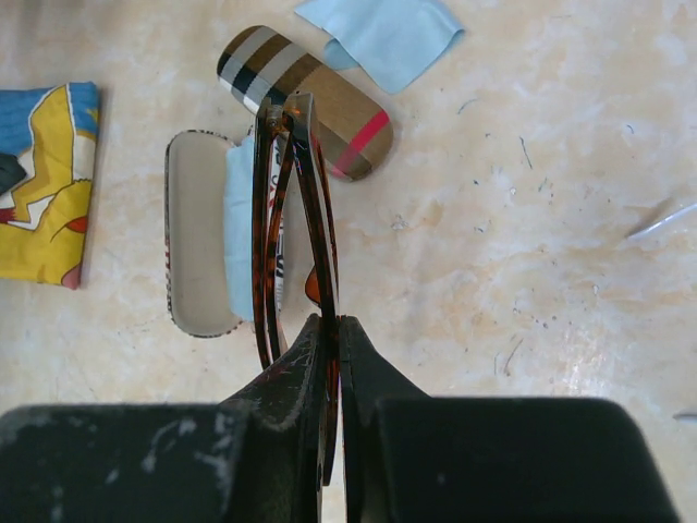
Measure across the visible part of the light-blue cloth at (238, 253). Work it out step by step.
True span ~ 13.5 cm
Endpoints: (238, 315), (239, 146)
Span in the image = sqrt((239 - 238)**2 + (315 - 146)**2) = 169 px
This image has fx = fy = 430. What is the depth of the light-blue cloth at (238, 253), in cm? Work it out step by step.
Distance = focal length * true span / span in the image = 430 * 13.5 / 169 = 34.3 cm
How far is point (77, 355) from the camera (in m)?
0.392
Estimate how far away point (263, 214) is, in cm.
12.2
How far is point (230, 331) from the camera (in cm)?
33.5
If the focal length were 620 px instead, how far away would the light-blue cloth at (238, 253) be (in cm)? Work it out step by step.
Distance = focal length * true span / span in the image = 620 * 13.5 / 169 = 49.5 cm
